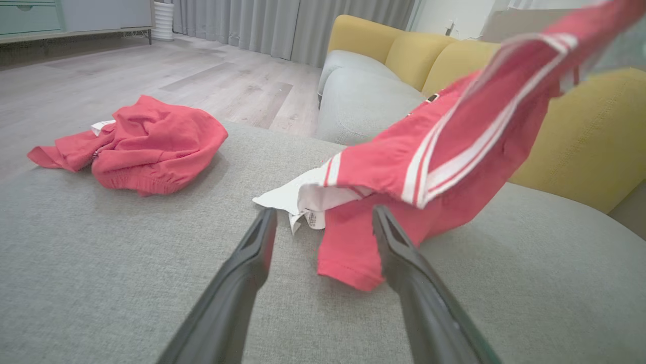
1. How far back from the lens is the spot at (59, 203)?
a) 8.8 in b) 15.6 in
a) 8.8 in
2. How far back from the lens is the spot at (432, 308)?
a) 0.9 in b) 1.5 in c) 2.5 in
c) 2.5 in
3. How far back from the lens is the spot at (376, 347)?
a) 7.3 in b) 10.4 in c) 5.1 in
a) 7.3 in
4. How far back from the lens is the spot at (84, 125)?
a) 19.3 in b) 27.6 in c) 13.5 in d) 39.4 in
d) 39.4 in
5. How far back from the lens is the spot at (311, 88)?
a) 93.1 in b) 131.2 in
a) 93.1 in
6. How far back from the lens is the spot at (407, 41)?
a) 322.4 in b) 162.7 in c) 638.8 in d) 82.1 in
d) 82.1 in
